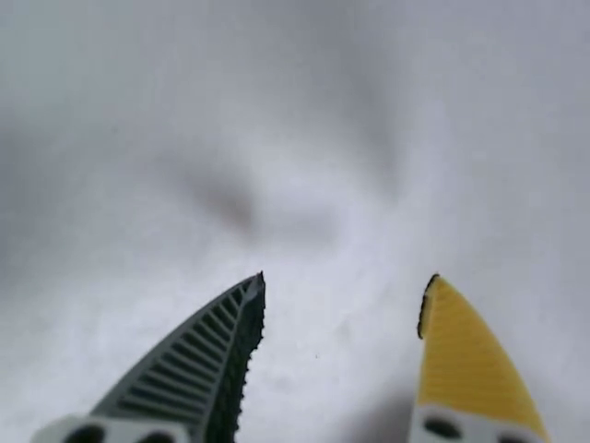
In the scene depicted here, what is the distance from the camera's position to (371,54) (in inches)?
5.05

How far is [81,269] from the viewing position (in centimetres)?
13.1

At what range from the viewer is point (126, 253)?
13.2cm

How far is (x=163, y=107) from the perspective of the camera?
0.400 ft

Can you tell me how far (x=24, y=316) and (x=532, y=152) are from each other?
177 millimetres

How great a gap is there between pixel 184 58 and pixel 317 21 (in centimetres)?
4.0

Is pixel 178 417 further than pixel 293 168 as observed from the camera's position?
No

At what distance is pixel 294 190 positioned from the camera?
0.134 m

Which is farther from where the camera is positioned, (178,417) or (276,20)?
(276,20)

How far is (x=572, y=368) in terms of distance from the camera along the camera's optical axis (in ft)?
0.573

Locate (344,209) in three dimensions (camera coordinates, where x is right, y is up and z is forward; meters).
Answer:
(0.016, 0.004, 0.138)

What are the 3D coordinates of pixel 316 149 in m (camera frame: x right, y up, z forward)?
(0.006, 0.023, 0.132)

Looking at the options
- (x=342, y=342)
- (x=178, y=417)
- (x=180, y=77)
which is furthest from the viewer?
(x=342, y=342)

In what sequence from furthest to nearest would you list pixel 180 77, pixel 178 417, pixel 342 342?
pixel 342 342 → pixel 180 77 → pixel 178 417

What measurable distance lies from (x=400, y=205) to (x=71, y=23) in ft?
0.365

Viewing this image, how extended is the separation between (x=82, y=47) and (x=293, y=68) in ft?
0.193

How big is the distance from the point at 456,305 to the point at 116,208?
10.2 centimetres

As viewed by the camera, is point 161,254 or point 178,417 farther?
point 161,254

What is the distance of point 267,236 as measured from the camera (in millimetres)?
137

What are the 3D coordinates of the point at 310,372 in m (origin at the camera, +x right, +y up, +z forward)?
(0.005, -0.055, 0.152)

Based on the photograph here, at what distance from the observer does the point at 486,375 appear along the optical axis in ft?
0.288

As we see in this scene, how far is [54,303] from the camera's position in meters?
0.132
